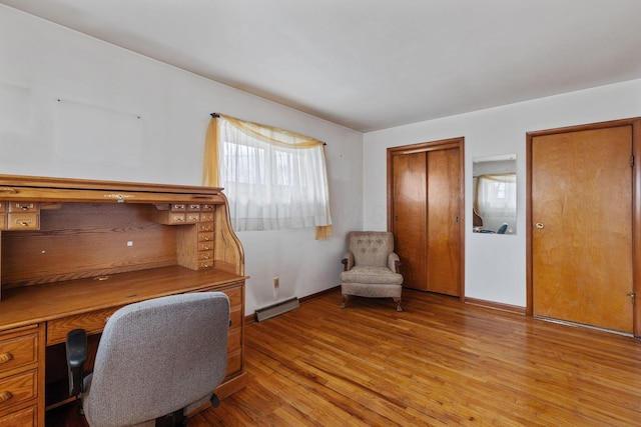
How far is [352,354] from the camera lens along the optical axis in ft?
7.97

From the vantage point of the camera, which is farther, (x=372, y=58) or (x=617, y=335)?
(x=617, y=335)

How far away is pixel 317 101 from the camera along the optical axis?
3.25 metres

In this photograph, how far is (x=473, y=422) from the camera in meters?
1.66

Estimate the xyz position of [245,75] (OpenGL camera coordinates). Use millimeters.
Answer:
(-666, 1234, -2600)

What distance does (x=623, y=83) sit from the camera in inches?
110

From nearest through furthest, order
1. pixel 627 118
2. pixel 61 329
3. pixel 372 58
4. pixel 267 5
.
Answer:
pixel 61 329 < pixel 267 5 < pixel 372 58 < pixel 627 118

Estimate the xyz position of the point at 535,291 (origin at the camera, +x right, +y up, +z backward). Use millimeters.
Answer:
(2400, -873, -3252)

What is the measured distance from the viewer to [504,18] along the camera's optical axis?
183cm

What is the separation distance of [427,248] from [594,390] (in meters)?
2.34

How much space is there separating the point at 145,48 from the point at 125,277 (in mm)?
1686

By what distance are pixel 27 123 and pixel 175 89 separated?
1.02 metres

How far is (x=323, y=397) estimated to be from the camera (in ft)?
6.21

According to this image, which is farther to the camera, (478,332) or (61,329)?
(478,332)

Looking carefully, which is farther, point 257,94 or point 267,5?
point 257,94

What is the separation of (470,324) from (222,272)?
256 cm

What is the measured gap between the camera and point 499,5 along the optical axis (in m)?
1.71

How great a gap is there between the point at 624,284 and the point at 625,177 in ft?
3.40

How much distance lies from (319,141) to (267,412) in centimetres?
297

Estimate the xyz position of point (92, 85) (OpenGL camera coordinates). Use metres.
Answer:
(-1.61, 0.90, -2.05)

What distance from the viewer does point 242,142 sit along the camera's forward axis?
114 inches

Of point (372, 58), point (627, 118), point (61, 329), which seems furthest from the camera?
point (627, 118)

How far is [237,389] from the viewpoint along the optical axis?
6.41 ft
